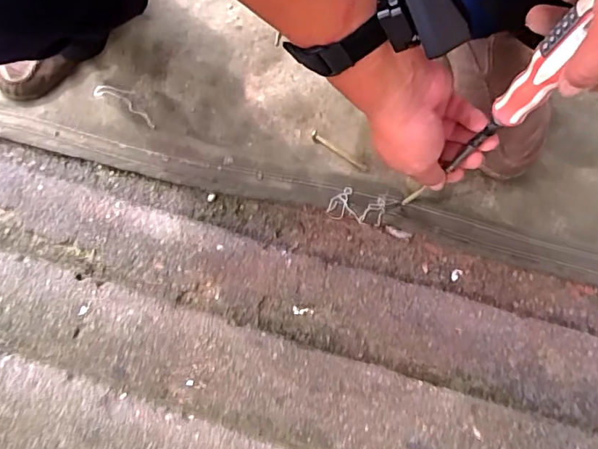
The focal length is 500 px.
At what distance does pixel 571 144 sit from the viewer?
0.56 meters

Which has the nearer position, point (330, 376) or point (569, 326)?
point (330, 376)

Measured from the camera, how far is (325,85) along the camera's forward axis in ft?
1.91

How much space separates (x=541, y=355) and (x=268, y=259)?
0.26 m

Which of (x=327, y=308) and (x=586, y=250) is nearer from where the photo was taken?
(x=327, y=308)

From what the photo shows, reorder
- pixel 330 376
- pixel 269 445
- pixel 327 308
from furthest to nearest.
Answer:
pixel 327 308, pixel 330 376, pixel 269 445

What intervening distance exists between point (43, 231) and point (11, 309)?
0.09 metres

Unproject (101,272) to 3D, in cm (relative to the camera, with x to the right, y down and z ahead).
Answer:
(-18.5, 4.5, 46.9)

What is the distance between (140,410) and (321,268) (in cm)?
19.7

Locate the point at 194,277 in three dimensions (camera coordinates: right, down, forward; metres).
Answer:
(-0.098, 0.050, 0.470)

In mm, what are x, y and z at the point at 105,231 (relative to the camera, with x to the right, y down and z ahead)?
(-190, 7, 489)

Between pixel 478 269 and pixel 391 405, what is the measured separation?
0.17 metres

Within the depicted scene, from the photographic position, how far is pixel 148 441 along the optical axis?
1.221 ft

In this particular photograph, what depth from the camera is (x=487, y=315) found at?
457 millimetres

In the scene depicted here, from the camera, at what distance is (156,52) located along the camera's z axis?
2.000ft

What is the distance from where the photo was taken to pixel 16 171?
521 millimetres

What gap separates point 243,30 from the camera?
0.59 m

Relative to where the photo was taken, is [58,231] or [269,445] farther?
[58,231]

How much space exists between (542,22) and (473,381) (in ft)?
0.94

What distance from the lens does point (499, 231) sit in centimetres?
51.5

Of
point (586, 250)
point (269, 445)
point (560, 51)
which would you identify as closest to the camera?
point (560, 51)

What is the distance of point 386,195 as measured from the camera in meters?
0.52

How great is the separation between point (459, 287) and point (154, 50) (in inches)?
17.73
